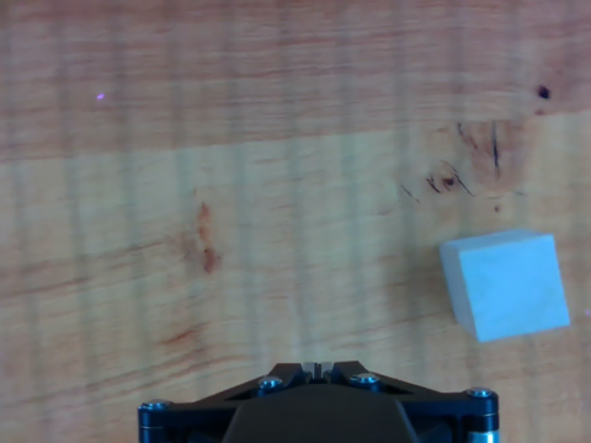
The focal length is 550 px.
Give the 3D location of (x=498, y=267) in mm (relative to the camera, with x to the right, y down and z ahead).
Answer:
(124, 28, 336)

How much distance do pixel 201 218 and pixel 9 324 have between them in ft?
0.526

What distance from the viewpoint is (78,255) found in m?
0.413

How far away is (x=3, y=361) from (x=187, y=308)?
141mm

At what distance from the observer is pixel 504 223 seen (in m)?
0.395

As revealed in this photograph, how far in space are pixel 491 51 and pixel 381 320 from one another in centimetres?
20.8

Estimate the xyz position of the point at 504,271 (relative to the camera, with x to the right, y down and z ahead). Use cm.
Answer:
(12.8, 3.1, 33.6)

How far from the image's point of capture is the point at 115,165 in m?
0.408

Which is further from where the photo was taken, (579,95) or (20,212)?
(20,212)

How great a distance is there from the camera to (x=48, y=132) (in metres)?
0.410

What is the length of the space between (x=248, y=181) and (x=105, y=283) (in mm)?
128

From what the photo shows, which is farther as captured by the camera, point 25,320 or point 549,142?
point 25,320

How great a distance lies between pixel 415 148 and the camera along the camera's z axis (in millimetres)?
396

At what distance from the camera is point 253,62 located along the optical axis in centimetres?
39.9

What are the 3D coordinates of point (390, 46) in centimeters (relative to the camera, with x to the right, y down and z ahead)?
(6.8, -12.4, 39.3)

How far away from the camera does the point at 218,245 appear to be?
40.7 cm

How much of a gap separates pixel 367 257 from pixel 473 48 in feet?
0.544

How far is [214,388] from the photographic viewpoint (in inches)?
16.20

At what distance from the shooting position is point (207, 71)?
15.81 inches

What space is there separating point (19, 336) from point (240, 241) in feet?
0.578
